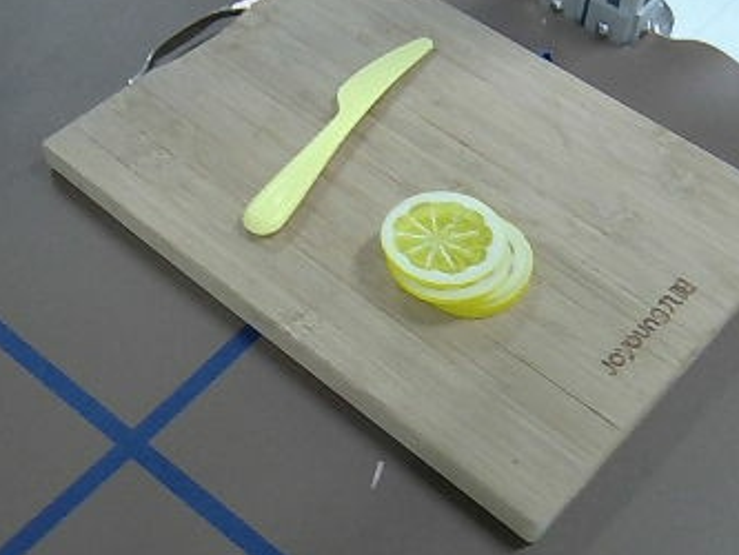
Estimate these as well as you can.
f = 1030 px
Depth estimate for pixel (373, 458), please.
17.9 in
Depth estimate for pixel (405, 527), please.
17.1 in
Depth estimate for pixel (262, 478), please.
17.7 in
